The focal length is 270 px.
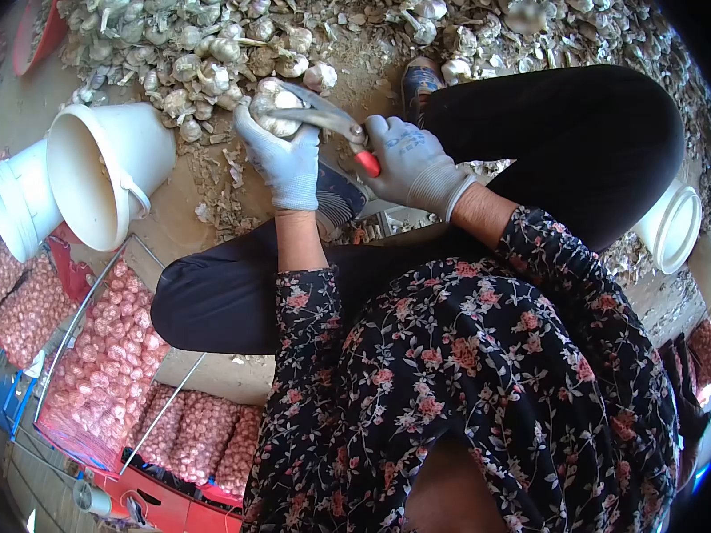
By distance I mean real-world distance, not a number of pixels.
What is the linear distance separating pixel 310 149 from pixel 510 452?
0.328 meters

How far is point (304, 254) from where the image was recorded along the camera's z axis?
0.313 meters

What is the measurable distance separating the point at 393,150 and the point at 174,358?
1.553 metres

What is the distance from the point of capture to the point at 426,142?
0.887 ft

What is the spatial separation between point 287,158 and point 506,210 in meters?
0.235

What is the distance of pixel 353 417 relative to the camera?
190mm

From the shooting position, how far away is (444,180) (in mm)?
259

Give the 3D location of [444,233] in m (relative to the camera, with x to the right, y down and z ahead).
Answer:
(0.143, -0.053, 0.420)

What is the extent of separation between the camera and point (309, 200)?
12.06 inches

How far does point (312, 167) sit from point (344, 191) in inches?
9.31

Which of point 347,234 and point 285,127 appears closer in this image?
point 285,127

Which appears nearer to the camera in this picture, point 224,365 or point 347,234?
point 347,234

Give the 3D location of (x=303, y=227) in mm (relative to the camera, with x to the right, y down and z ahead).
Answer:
(-58, -44, 308)

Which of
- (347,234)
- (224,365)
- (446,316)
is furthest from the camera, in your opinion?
(224,365)

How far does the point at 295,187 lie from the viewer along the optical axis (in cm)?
29.0

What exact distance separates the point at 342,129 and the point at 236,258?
0.242 m

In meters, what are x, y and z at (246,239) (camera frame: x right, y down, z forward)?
(-0.179, -0.046, 0.428)

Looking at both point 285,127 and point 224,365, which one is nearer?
point 285,127

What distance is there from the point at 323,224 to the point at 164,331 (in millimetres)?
342

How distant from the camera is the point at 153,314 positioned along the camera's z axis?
343 mm

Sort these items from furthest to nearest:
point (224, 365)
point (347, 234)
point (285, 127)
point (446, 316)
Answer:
point (224, 365)
point (347, 234)
point (285, 127)
point (446, 316)

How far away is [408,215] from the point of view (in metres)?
0.630

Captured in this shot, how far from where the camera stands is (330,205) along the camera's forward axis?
506 millimetres
